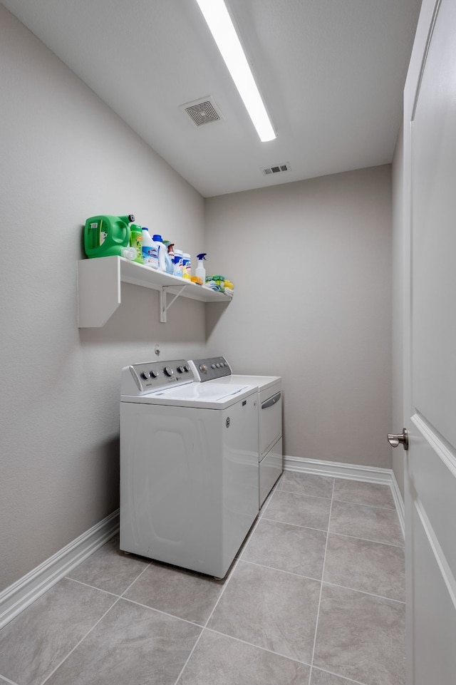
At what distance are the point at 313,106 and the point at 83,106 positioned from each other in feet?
4.42

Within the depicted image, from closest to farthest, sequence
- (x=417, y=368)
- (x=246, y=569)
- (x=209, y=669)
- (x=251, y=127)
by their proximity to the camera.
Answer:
(x=417, y=368)
(x=209, y=669)
(x=246, y=569)
(x=251, y=127)

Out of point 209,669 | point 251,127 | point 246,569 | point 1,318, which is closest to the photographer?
point 209,669

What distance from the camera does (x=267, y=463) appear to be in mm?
2312

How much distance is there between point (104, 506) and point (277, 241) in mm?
2439

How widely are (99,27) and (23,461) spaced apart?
1986mm

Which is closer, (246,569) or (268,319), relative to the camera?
(246,569)

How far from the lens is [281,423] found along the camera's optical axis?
9.26 ft

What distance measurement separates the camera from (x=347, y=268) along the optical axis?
106 inches

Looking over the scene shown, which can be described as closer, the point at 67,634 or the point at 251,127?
the point at 67,634

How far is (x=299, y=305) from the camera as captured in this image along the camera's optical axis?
2842 mm

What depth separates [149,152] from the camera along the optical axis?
232 centimetres

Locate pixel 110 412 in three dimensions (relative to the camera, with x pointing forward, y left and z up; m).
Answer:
(1.93, 0.71, -0.42)

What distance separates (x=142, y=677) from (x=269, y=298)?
2503mm

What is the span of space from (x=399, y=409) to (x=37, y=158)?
2.53m

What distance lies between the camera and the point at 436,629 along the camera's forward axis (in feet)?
2.00

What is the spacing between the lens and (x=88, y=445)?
177 cm

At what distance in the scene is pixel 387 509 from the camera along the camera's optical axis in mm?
2182

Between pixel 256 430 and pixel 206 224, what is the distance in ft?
6.92

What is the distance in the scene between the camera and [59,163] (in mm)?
1610

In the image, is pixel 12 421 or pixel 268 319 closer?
pixel 12 421

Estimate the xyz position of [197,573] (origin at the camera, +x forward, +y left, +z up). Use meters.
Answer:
(1.60, 0.15, -1.15)

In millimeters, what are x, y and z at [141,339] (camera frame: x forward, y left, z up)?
(2211, 597, 20)
